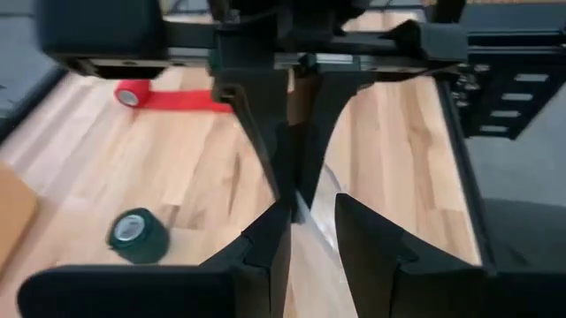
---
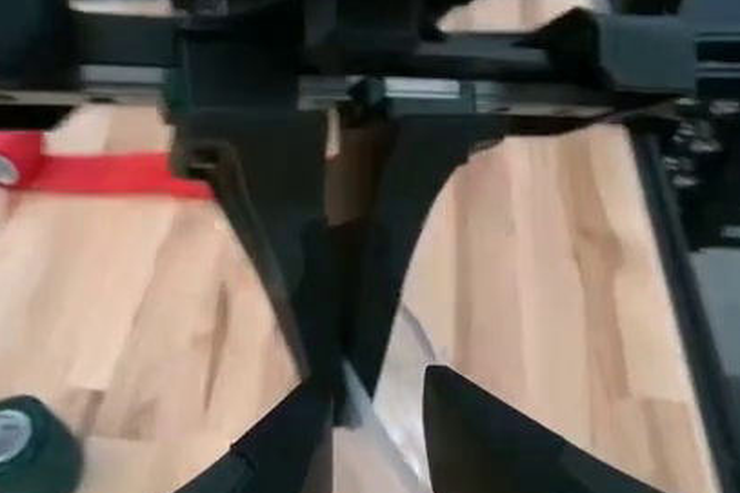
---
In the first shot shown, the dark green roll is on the left.
